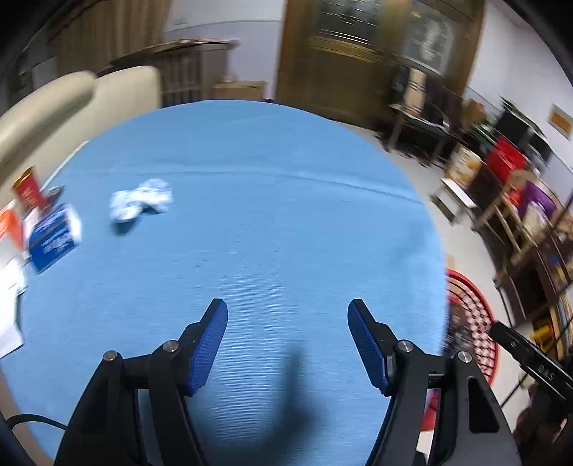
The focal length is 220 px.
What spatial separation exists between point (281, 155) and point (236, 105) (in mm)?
335

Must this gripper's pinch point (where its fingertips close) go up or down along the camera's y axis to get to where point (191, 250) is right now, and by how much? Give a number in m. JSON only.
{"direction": "up", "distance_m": 0.031}

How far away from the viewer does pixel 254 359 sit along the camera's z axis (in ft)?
0.529

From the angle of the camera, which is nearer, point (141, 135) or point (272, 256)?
point (272, 256)

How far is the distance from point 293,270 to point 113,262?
0.205m

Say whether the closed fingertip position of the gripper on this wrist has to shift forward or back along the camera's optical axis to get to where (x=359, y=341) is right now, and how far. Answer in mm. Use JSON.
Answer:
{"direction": "back", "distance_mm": 37}

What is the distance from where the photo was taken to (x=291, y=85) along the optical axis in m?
1.986

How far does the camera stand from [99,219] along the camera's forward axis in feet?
0.757

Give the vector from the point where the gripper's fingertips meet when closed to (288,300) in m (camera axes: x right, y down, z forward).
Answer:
(0.004, 0.014, 0.067)

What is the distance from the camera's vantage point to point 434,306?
7.98 inches

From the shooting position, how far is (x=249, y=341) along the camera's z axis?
17.0cm

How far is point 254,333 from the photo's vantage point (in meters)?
0.175

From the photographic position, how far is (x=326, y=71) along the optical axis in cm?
180.6

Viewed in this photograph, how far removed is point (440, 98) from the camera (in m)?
1.607

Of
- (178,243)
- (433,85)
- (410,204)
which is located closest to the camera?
(178,243)

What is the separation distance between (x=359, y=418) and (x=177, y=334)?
0.560 ft

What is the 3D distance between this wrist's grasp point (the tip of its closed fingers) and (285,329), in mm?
61

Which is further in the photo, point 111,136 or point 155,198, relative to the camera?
point 111,136

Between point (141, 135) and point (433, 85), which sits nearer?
point (141, 135)

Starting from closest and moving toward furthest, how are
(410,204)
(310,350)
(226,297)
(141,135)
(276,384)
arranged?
(276,384), (310,350), (226,297), (410,204), (141,135)

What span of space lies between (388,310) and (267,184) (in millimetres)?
222

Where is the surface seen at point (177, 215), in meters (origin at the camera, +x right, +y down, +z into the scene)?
(-0.132, -0.038, 0.247)

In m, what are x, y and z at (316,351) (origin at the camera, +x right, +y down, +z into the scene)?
(0.027, 0.088, 0.171)

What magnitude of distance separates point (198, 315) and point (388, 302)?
18.4 centimetres

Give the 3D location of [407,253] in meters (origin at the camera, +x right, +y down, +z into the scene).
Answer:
(0.154, 0.008, 0.248)

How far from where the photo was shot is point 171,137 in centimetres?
38.4

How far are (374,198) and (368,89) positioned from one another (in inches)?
96.48
